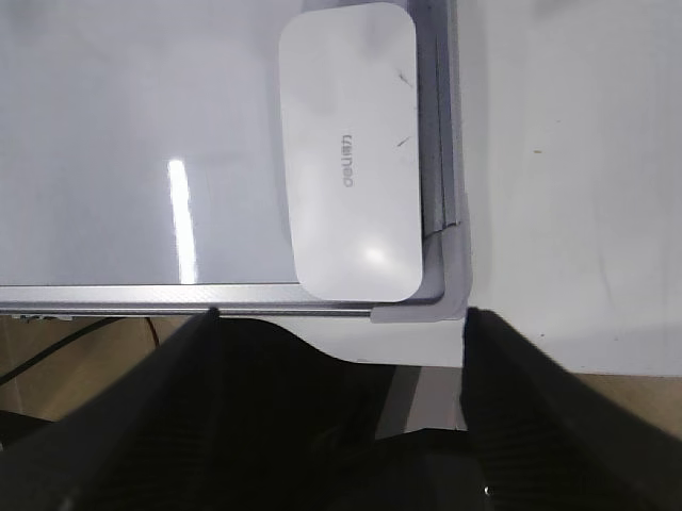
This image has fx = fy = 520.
[INFO] the spot at pixel (127,407) depth estimate: 0.080m.
[INFO] the eraser near (351,149) z-depth: 0.231m.
[INFO] measured depth of the spot at pixel (555,434): 0.078m.
[INFO] farther of the spot at pixel (207,184) and the spot at pixel (563,430): The spot at pixel (207,184).
[INFO] the eraser near (351,149) to the spot at pixel (207,184) straight line: 0.098m.
[INFO] distance from camera to the spot at pixel (468,141): 0.260m.
